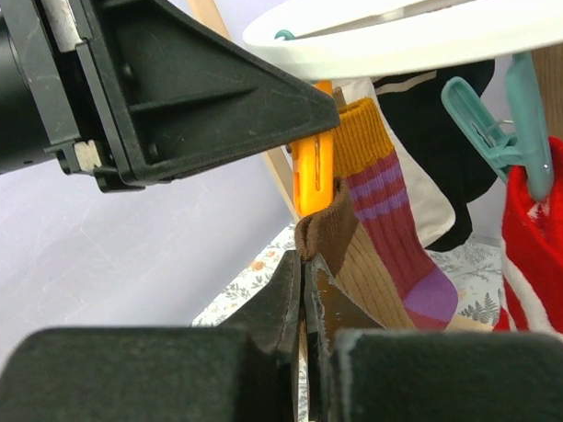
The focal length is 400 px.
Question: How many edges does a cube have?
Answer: A cube has 12 edges.

Question: Taking the spot at (279, 310) as the reference, how far behind it is the spot at (319, 240) in depth? I need it in cm.
Answer: 6.9

Question: distance camera the magenta-striped sock at (391, 235)
I need it in cm.
Answer: 28.5

Question: Along the viewing direction, how far away is the tan sock at (340, 235)? I need it in cm.
Answer: 17.4

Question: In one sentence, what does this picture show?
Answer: Your black gripper is close to socks and other fabric items hanging by colored clips from a white hanger.

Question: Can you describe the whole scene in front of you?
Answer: A white drying hanger runs across the top, with orange and teal clips holding several socks and a red fabric item. Your black gripper parts reach in from the left and bottom, near a brown sock on an orange clip. Behind them are a plain pale surface and a patch of speckled, light-colored surface.

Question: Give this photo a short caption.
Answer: Socks on a clip hanger

Question: Give me the direct distance from the tan sock at (340, 235) to the magenta-striped sock at (391, 235). I need it in cm.
Answer: 12.4

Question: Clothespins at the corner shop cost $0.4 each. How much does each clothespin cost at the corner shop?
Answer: $0.4

